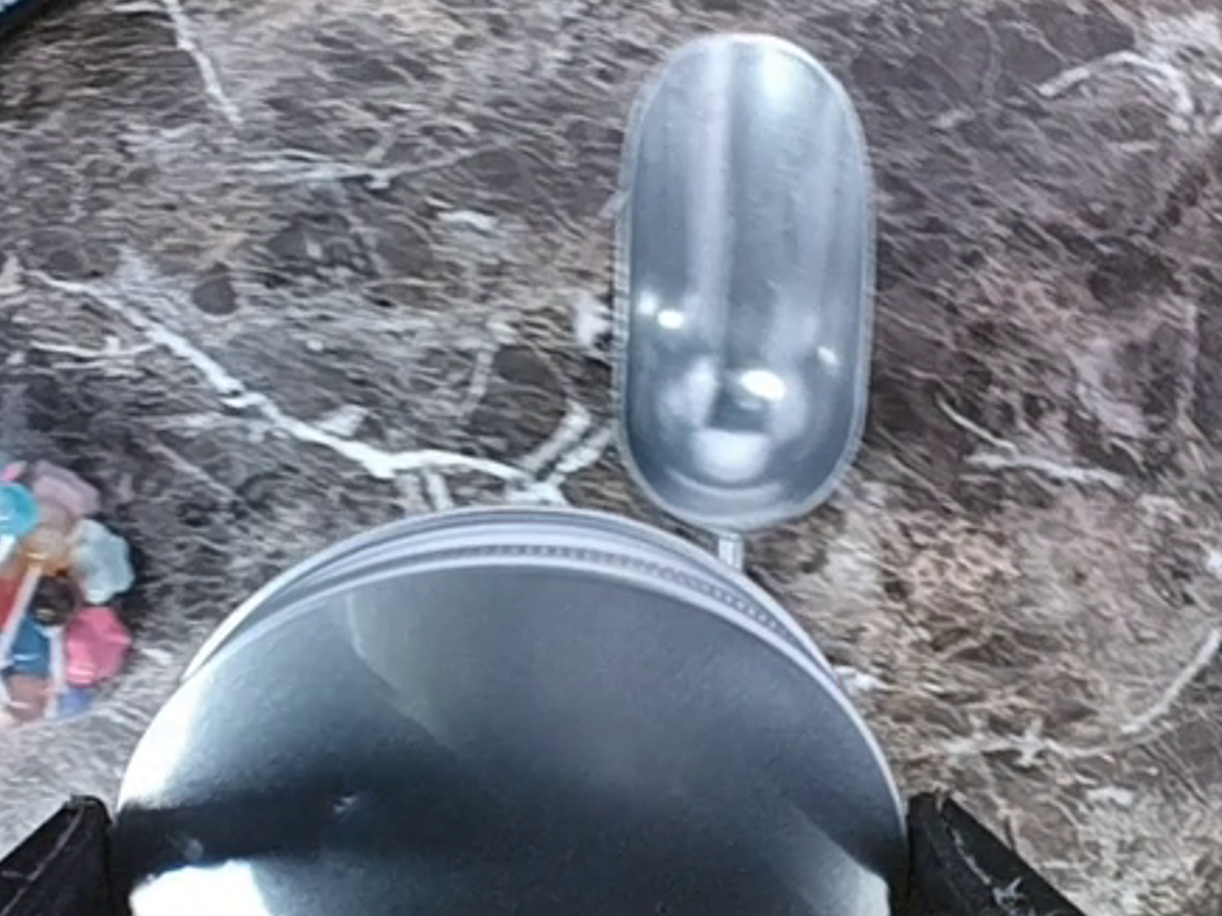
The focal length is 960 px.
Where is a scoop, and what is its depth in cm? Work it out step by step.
Position in the image: (743, 240)
Edges: (620, 296), (873, 301)
Apparent size = sqrt((873 - 620)^2 + (301 - 296)^2) = 253 px
Real size ≈ 5.8 cm
Distance = focal length * real size / apparent size = 960 * 5.8 / 253 = 22.0 cm
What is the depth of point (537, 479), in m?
0.258
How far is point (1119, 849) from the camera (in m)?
0.208
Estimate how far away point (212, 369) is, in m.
0.281
